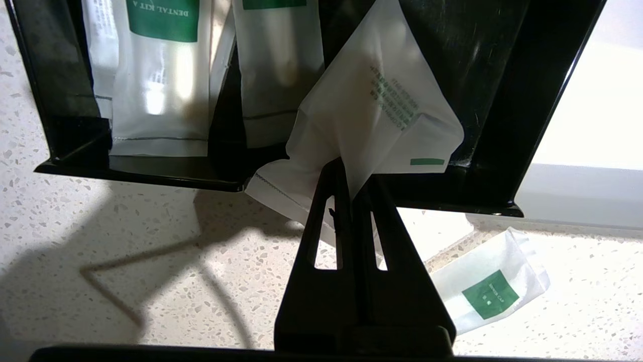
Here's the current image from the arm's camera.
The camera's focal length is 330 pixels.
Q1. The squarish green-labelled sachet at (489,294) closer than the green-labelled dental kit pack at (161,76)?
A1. No.

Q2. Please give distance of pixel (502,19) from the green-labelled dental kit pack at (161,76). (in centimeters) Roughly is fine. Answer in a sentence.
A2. In the real scene, pixel (502,19) and the green-labelled dental kit pack at (161,76) are separated by 16 cm, point to point.

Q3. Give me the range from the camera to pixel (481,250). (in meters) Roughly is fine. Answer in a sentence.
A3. The estimated depth of pixel (481,250) from the camera is 0.21 m.

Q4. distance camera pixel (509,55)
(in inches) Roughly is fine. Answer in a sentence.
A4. From where the picture was taken, pixel (509,55) is about 6 in away.

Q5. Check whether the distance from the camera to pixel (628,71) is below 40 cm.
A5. Yes.

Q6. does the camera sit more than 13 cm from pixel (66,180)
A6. Yes.

